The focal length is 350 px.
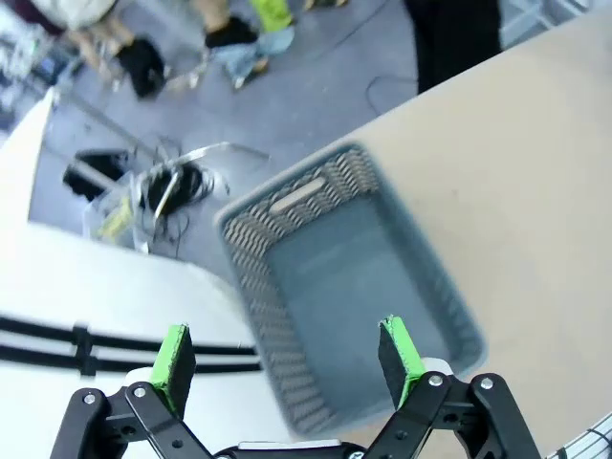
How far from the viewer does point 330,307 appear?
48.3 cm

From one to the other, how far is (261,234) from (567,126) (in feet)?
1.727

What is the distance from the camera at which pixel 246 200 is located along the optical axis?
450 mm

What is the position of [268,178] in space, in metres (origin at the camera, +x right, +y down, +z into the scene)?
(-0.187, -0.264, 1.737)

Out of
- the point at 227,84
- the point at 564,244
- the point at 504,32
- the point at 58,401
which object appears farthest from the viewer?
the point at 227,84

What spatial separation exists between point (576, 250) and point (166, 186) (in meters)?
2.008

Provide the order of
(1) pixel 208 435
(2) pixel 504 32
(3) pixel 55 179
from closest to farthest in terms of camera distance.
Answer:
(1) pixel 208 435 < (2) pixel 504 32 < (3) pixel 55 179

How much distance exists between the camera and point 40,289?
711 mm

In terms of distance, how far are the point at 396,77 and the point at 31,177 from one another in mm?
1778

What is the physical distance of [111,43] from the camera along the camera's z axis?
2.178m

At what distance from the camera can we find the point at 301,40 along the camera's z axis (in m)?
2.013

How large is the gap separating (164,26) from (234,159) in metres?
2.215

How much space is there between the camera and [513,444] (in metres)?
0.068

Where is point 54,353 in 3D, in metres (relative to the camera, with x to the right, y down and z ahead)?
(-0.263, 0.129, 0.282)

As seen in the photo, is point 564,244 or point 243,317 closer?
point 564,244

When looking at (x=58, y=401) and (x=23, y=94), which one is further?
(x=23, y=94)

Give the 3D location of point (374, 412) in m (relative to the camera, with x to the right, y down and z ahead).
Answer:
(0.074, 0.194, 0.332)

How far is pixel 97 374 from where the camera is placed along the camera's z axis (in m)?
0.324

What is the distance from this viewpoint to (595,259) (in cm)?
36.2

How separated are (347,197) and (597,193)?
0.394 m

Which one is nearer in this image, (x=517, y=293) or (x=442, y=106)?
(x=517, y=293)

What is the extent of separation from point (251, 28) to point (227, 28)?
0.151m

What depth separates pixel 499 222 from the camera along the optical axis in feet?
1.428
